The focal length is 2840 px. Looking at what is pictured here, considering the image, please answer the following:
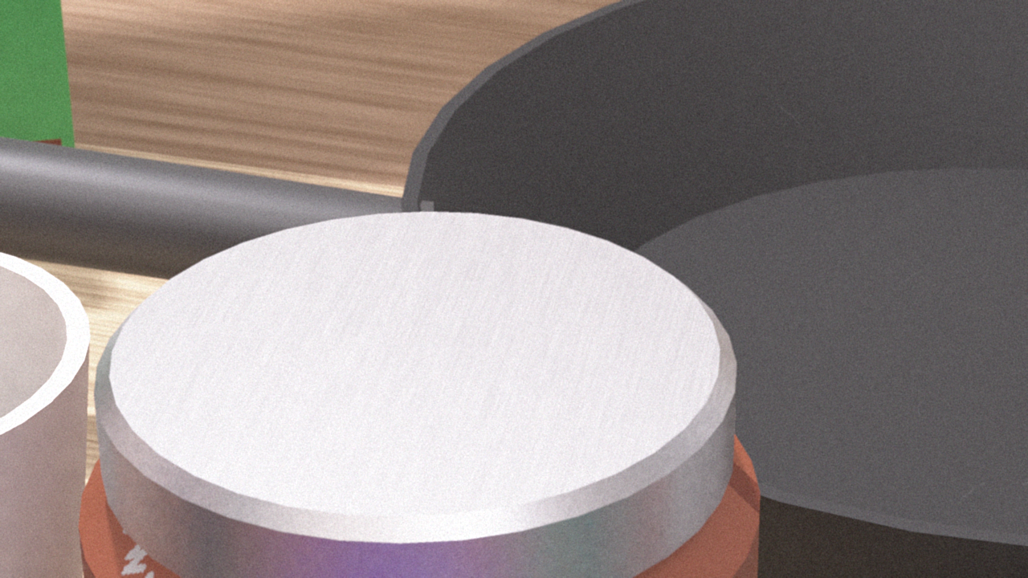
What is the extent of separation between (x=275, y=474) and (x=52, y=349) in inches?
3.91

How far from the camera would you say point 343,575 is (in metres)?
0.305

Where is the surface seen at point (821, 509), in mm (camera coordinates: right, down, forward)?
(47, 34, 432)

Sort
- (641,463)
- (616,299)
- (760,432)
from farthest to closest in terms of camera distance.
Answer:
1. (760,432)
2. (616,299)
3. (641,463)

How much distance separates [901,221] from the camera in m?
0.605

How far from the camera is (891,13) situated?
0.627 metres

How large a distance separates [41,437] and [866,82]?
295mm

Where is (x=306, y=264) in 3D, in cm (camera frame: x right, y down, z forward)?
(-2.6, -0.3, 35.3)

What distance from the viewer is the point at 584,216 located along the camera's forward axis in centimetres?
58.5

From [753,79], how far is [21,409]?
27.9cm

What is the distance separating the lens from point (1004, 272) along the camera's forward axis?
0.584m

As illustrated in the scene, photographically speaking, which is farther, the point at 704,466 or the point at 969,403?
the point at 969,403

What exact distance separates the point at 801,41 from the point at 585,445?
321 mm

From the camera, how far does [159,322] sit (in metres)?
0.341

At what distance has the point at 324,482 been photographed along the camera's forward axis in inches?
12.17

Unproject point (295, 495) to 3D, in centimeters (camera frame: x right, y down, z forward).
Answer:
(-2.4, 2.2, 30.7)

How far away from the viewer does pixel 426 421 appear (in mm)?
320

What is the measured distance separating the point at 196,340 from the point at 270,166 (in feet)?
1.015

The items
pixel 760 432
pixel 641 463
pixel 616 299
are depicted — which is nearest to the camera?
pixel 641 463

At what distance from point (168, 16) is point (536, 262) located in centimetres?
38.4

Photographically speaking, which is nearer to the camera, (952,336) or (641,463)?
(641,463)

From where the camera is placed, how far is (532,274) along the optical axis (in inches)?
13.79
